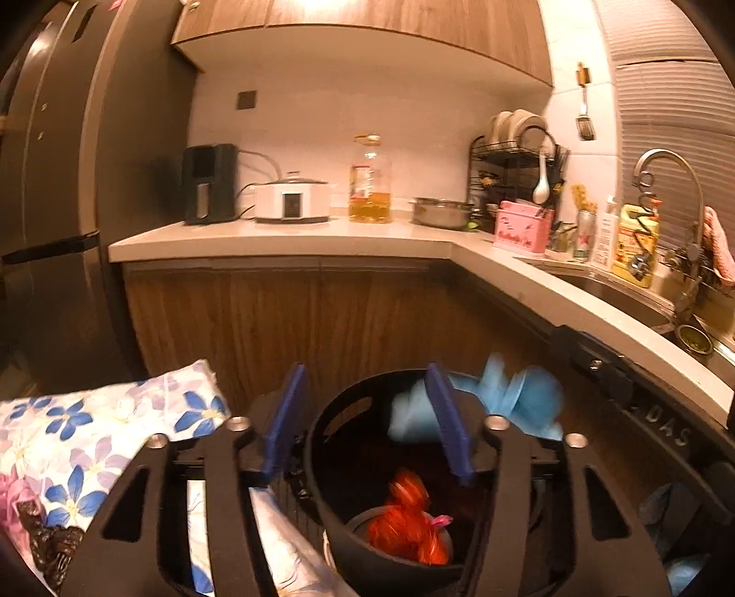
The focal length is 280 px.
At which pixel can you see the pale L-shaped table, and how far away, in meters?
(285, 241), 0.663 meters

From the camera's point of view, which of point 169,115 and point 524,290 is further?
point 169,115

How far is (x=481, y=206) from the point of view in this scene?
1193 millimetres

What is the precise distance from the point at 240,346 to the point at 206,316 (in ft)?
0.431

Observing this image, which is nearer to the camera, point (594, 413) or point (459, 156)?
point (594, 413)

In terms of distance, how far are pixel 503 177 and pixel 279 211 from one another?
108.4 centimetres

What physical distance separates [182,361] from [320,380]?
1.471 feet

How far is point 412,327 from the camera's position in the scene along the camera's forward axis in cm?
81.7

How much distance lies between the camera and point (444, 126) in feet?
3.665

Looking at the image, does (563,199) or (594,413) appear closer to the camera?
(594,413)

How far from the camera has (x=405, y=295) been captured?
2.547ft

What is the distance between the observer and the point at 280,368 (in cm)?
79.5

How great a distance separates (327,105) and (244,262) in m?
0.834

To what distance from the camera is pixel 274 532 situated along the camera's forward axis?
0.184m

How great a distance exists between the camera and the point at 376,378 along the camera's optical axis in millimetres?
298

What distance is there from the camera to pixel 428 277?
0.767 m

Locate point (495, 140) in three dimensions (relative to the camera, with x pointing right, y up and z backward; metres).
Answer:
(0.530, 0.653, -0.939)

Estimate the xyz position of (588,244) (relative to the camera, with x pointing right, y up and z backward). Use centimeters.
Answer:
(75.5, 18.7, -73.1)

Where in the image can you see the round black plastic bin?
[322,464]
